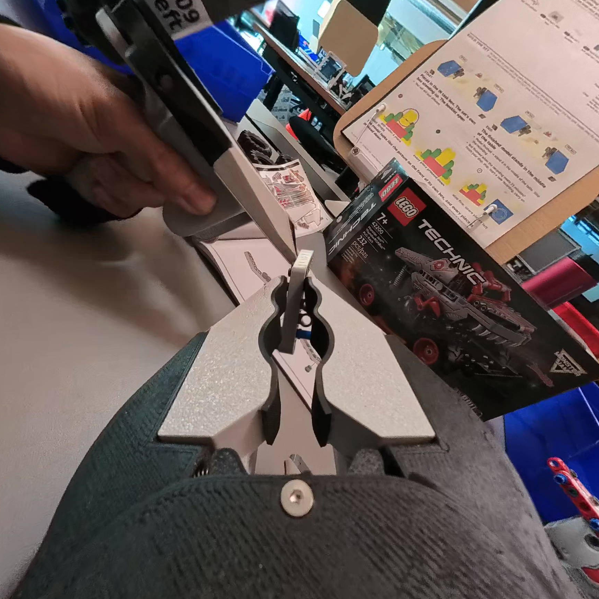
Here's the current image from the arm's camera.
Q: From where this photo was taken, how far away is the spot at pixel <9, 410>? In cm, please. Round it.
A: roughly 11 centimeters
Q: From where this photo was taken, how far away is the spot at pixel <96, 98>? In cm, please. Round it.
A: roughly 13 centimeters
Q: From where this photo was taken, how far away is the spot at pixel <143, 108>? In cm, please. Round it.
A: roughly 14 centimeters
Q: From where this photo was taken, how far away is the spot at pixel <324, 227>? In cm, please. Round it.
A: roughly 43 centimeters
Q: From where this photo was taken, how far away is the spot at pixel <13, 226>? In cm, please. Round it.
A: roughly 16 centimeters
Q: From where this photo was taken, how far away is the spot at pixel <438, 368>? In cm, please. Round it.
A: roughly 33 centimeters
